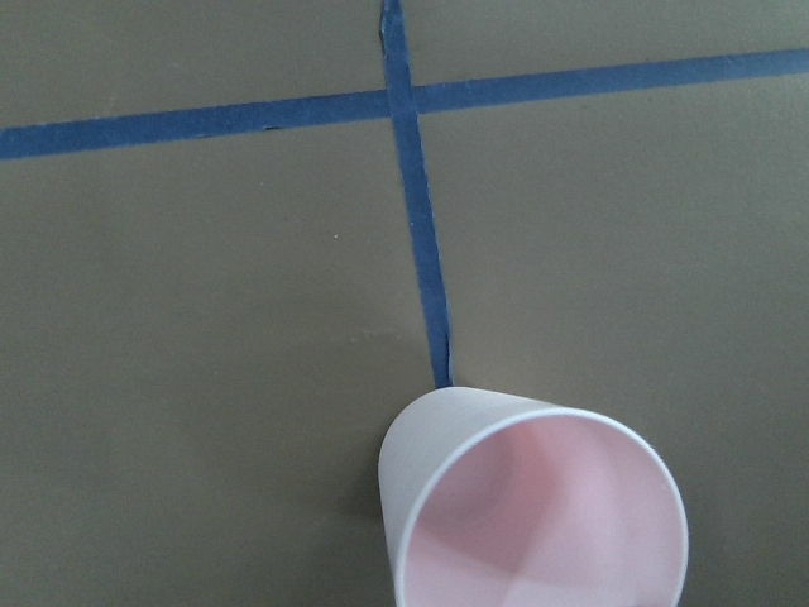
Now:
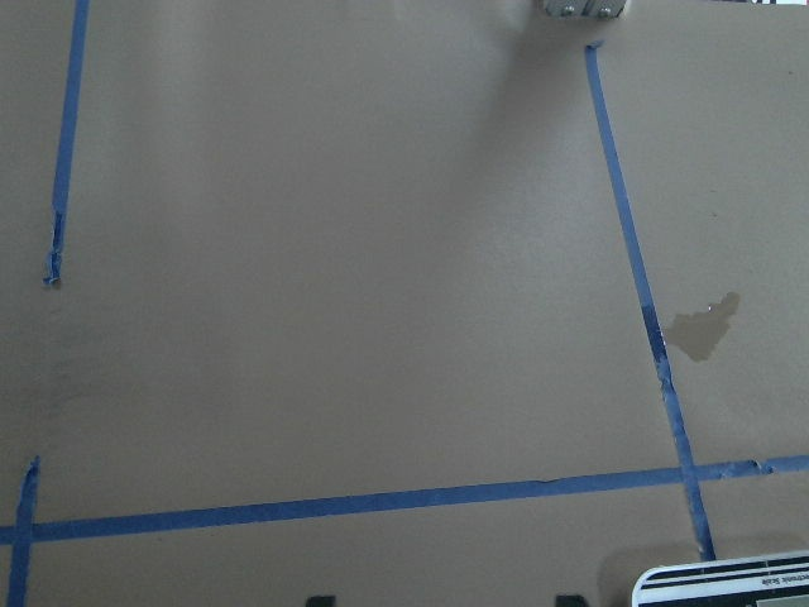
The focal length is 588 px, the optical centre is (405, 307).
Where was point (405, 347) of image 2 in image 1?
out of view
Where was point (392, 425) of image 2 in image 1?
out of view
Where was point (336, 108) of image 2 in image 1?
out of view
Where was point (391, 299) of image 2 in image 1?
out of view
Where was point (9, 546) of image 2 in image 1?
[383, 123]
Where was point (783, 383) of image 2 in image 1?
out of view
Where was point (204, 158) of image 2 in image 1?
out of view
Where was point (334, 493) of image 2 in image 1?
[784, 46]
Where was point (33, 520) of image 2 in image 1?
[407, 84]
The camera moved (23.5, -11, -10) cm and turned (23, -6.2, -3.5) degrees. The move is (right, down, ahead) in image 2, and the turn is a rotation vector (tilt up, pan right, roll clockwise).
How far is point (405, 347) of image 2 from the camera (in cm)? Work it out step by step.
Match in image 1: out of view, so can't triangulate
Depth by eye ≈ 38.7 cm
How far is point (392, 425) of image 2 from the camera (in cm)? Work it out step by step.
Match in image 1: out of view, so can't triangulate
Depth by eye ≈ 36.9 cm
